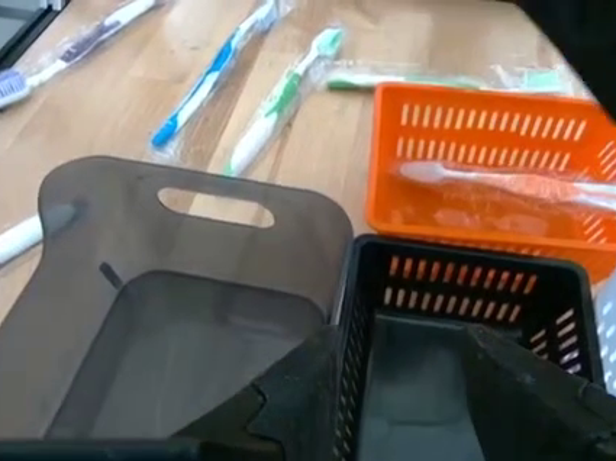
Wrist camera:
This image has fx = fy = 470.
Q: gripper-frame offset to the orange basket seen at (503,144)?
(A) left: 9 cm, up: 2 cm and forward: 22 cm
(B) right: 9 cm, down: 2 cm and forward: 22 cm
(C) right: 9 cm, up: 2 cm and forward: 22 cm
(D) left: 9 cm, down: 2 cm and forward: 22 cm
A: C
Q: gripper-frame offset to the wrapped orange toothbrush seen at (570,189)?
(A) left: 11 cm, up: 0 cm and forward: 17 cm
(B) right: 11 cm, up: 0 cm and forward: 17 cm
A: B
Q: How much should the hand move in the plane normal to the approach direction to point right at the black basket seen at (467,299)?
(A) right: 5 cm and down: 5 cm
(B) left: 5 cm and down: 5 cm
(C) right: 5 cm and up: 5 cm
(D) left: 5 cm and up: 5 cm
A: A
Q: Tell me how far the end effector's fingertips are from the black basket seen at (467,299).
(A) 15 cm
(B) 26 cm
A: A
